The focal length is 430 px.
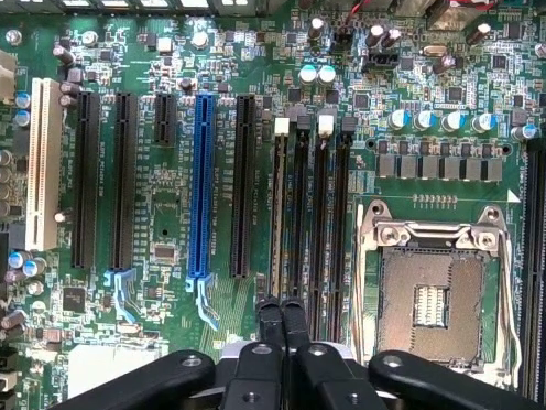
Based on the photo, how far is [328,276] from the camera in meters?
0.218

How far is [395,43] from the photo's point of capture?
216 millimetres

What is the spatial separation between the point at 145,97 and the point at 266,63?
0.212ft

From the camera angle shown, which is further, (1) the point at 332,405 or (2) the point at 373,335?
(2) the point at 373,335

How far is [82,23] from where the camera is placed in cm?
21.8

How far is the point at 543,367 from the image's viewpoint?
21.9cm

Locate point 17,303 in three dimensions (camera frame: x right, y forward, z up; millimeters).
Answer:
(-136, 222, -52)

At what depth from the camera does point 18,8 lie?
0.211m

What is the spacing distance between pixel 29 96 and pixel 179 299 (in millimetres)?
129

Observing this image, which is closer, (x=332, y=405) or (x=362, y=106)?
(x=332, y=405)

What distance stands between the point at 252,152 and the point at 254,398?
0.144 metres

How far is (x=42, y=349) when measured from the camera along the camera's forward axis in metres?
0.222

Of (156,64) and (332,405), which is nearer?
(332,405)

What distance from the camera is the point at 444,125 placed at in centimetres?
21.7

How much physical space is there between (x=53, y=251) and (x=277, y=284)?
0.390ft

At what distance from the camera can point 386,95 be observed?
0.219 meters

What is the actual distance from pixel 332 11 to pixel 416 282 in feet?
0.463

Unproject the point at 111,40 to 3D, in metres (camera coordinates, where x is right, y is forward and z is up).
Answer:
(-0.084, 0.218, 0.086)

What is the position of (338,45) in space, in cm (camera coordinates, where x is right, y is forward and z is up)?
(3.2, 21.0, 7.7)

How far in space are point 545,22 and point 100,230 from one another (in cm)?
24.7

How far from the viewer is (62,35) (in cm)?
21.8
